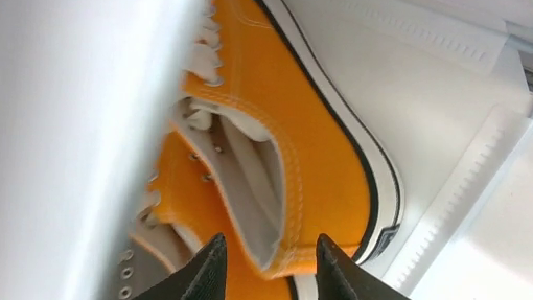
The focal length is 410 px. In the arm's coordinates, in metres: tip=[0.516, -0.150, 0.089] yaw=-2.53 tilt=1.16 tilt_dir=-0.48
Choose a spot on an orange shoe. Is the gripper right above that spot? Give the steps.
Orange shoe: at (300, 171)
Spot straight below the gripper: (289, 241)
Error right in the image ≈ -0.003 m
Error up in the image ≈ 0.028 m
Image right, in the arm's axes = (cos(yaw), sin(yaw)) = (cos(-2.53), sin(-2.53)) = (-0.819, -0.574)
Image up, in the arm's axes = (-sin(yaw), cos(yaw)) = (0.574, -0.819)
Move = error right × image right + error up × image up = -0.003 × (-0.819, -0.574) + 0.028 × (0.574, -0.819) = (0.019, -0.021) m
New position = tip + move = (0.516, -0.150) + (0.019, -0.021) = (0.535, -0.171) m
Length of the move = √(0.019² + (-0.021)²) = 0.028 m
Lined up (within 0.02 m)? 0.028 ≥ 0.02, so no
